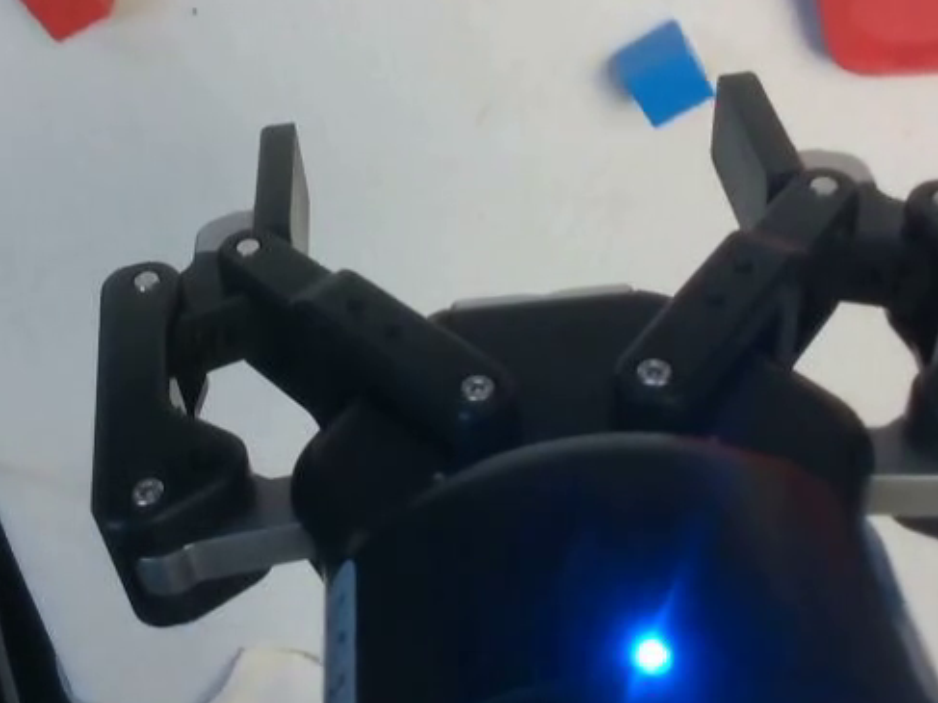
Q1. narrower than 1.9 centimetres, the small blue block at (657, 68)?
(A) Yes
(B) No
A1. B

Q2. How far does the camera sit from the small blue block at (657, 68)?
(A) 49.8 centimetres
(B) 24.8 centimetres
(C) 17.4 centimetres
(D) 35.1 centimetres
A2. A

